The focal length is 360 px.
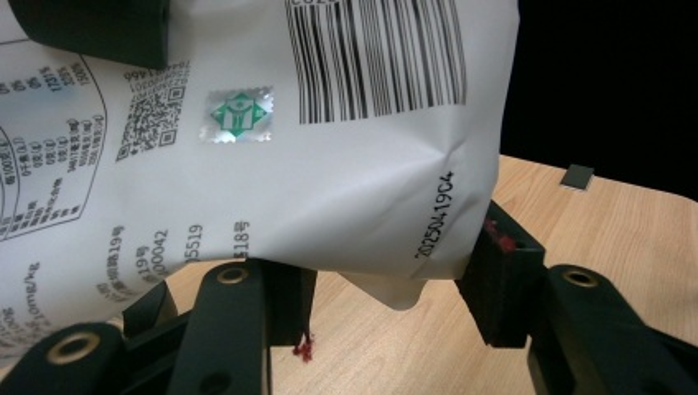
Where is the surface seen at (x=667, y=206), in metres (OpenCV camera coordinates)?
(0.261, 0.007, 0.291)

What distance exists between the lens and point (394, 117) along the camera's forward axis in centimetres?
6.0

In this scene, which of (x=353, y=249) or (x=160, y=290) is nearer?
(x=353, y=249)

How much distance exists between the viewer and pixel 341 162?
6.0cm

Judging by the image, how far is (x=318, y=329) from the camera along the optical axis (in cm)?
20.5

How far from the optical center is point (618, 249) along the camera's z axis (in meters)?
0.251

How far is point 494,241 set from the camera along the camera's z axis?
0.234 ft

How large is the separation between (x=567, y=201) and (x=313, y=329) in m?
0.242

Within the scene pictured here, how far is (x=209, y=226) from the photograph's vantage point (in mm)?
63

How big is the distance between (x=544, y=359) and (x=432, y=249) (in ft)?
0.096

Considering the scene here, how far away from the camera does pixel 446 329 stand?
7.88 inches

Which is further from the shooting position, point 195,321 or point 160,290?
point 160,290

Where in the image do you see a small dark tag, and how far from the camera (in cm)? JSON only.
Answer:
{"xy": [578, 176], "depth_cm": 33.4}

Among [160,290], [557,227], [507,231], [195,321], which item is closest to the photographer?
[195,321]

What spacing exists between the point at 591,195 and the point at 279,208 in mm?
336

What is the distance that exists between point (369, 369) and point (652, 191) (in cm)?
29.9

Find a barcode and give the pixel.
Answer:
[379, 60]

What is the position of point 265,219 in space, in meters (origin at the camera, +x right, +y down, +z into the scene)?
(-0.014, 0.004, 0.061)

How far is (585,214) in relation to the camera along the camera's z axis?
0.288m
